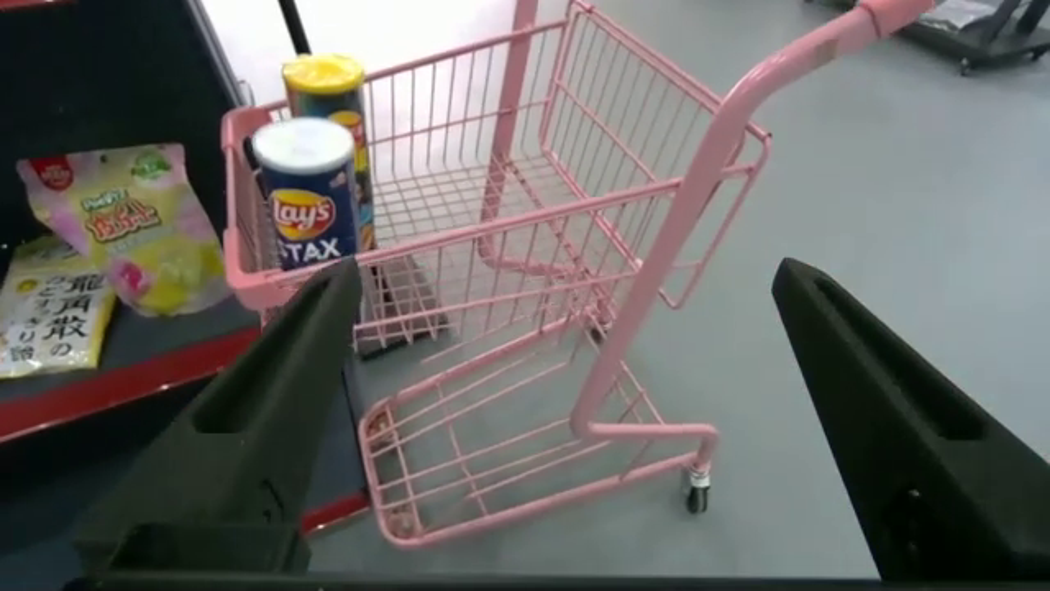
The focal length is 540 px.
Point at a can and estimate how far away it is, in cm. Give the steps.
Pixel: (304, 146)
Endpoints: (267, 200), (350, 180)
Apparent size = sqrt((350 - 267)^2 + (200 - 180)^2) = 85 px
Physical size ≈ 6.0 cm
Depth = focal length * physical size / apparent size = 540 * 6.0 / 85 = 38.1 cm
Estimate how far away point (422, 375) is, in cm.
121.4
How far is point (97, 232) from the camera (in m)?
0.610
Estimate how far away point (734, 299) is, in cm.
139.3
